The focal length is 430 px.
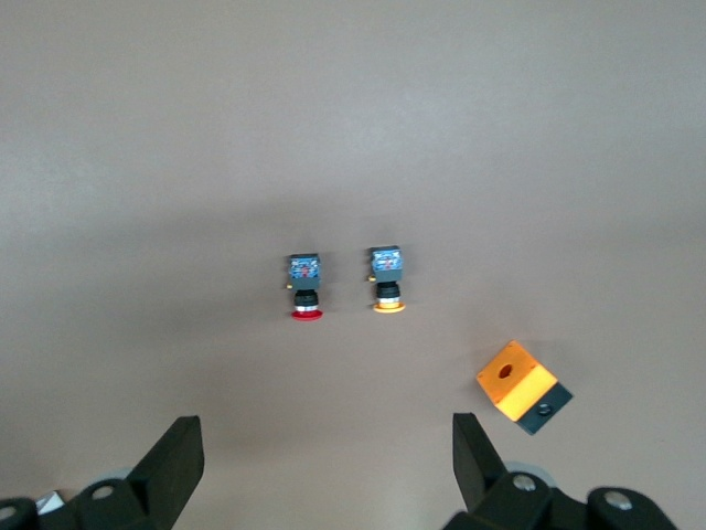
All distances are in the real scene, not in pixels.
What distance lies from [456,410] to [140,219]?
47.0 centimetres

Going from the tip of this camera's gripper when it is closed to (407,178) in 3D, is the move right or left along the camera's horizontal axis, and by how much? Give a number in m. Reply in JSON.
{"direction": "right", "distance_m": 0.072}

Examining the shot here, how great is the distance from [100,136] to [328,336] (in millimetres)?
351

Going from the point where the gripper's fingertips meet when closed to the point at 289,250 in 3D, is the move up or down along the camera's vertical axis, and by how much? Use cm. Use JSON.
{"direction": "up", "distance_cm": 8.0}

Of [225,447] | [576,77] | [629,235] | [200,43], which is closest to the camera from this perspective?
[200,43]

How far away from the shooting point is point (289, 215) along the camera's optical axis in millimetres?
507

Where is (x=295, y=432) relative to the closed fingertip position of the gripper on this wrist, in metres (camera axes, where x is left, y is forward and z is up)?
(0.071, 0.409, -0.163)

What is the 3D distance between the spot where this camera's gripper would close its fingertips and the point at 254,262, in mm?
377

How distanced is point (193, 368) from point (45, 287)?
0.200 metres

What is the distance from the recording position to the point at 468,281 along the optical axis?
538 millimetres

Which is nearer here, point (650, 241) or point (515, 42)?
point (515, 42)

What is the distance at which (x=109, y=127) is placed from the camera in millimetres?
473

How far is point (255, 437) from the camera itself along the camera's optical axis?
0.571m

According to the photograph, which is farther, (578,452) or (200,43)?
(578,452)

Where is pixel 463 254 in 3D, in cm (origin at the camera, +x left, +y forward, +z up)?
(-13.4, 53.0, 1.5)

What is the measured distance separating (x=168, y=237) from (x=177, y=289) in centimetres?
6.4

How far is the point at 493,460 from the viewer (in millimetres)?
115

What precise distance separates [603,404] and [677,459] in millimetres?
155

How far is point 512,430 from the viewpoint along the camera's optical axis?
591mm

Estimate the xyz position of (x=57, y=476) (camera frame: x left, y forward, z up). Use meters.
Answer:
(0.399, 0.567, -0.281)

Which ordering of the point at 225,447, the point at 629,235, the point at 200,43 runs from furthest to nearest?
the point at 225,447 → the point at 629,235 → the point at 200,43

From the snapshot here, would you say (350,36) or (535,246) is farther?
(535,246)

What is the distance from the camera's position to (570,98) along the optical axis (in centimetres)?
49.3

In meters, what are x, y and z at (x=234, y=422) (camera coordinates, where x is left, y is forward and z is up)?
(0.161, 0.564, -0.206)

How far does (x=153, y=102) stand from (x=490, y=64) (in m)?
0.379

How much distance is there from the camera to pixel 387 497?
1.986 ft

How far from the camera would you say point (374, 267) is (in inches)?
19.67
